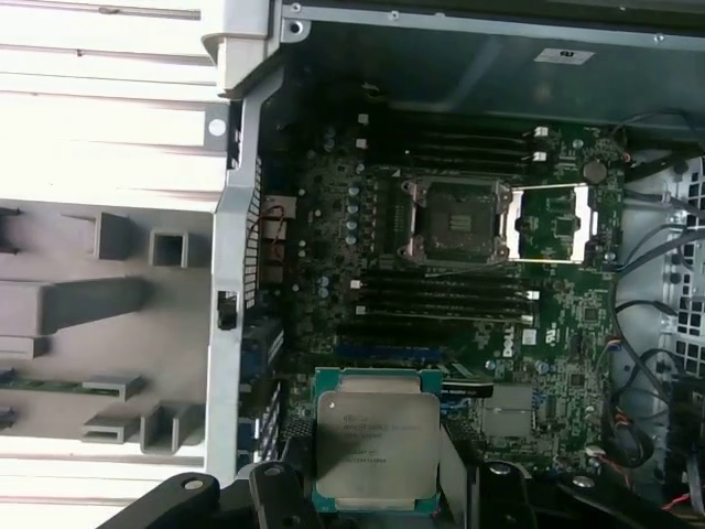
Can you tell how far the socket seen at (456,220) is from the camera?
1) 0.78 m
2) 3.40 m
3) 0.37 m
4) 1.63 m
Answer: 3)
The motherboard seen at (574,365) farther than the spot at (275,510) by?
1) 1.53 m
2) 0.51 m
3) 0.29 m
4) 0.88 m
Answer: 3)
Depth estimate for the cpu seen at (378,447), please.
1) 0.03 m
2) 0.07 m
3) 0.15 m
Answer: 3)
For this image, is the spot at (249,371) less than 0.4 m away from the camera?
1) Yes
2) No
Answer: 1)
Where along the depth axis is the spot at (454,115), counting from the camera?
1) 0.37 m
2) 0.18 m
Answer: 1)
Is the camera more than 0.2 m away from the spot at (473,419)?
1) No
2) Yes
Answer: 2)
How far does the camera sit from the spot at (401,499)?
1) 0.33 m
2) 1.56 m
3) 0.15 m
4) 0.71 m
Answer: 3)
What distance is the spot at (386,71) from the camera at?
1) 0.30 m
2) 0.63 m
Answer: 1)
